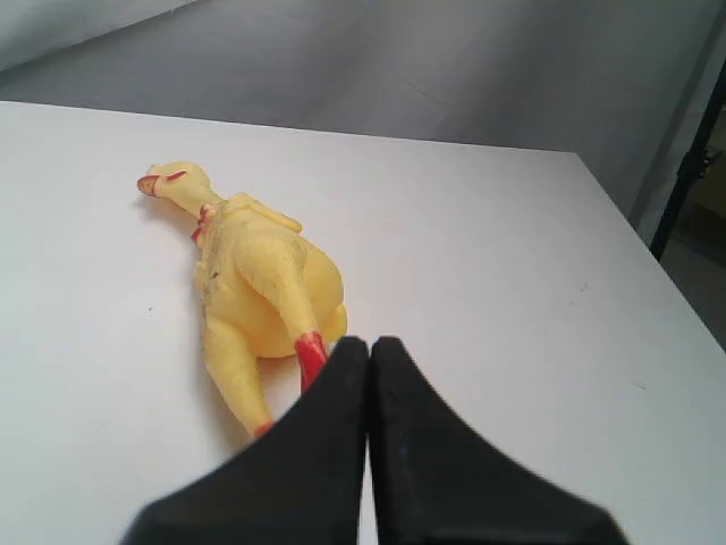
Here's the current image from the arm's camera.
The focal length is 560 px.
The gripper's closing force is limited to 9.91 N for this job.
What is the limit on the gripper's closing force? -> 9.91 N
distance from camera to the dark stand at pixel column 686, row 169 in m? No need to be exact. Number only. -> 0.67
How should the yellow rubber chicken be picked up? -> Grip it gently around the middle of its body, since it looks soft and may bend or squash.
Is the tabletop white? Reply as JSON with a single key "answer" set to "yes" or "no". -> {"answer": "yes"}
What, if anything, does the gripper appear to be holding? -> The gripper does not appear to be holding anything.
